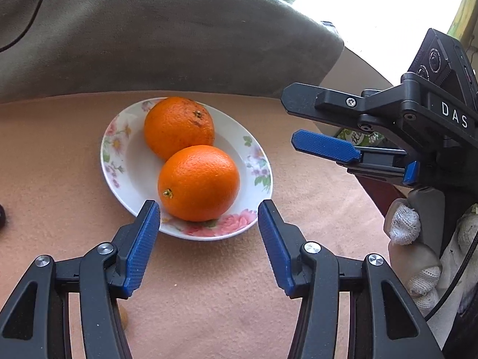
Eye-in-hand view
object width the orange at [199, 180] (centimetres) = 6.7
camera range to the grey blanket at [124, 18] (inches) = 7.4
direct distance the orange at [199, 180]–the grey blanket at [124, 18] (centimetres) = 17.6
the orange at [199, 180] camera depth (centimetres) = 16.2
